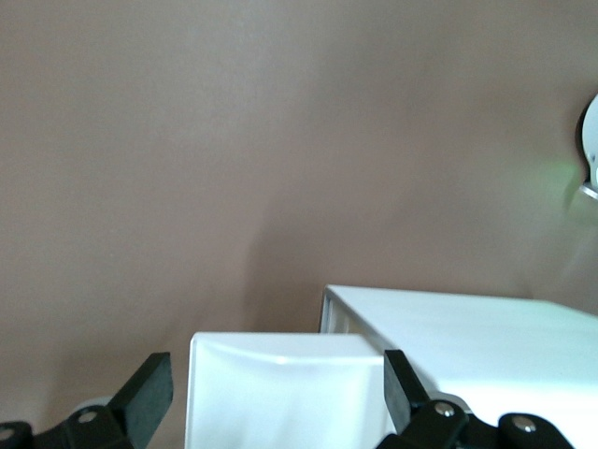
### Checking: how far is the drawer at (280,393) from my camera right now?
In this image, the depth of the drawer at (280,393) is roughly 33.8 cm.

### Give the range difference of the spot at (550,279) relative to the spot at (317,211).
From the viewpoint, the spot at (550,279) is farther than the spot at (317,211) by approximately 8.5 cm.

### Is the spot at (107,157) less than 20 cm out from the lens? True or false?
False.

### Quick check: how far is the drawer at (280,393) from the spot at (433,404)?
The direct distance between the drawer at (280,393) and the spot at (433,404) works out to 25.9 cm.

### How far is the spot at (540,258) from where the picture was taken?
The spot at (540,258) sits 56.0 cm from the camera.

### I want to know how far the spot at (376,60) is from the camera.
The spot at (376,60) sits 47.7 cm from the camera.

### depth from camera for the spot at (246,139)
Relative to the camera, the spot at (246,139) sits at a depth of 45.6 cm.

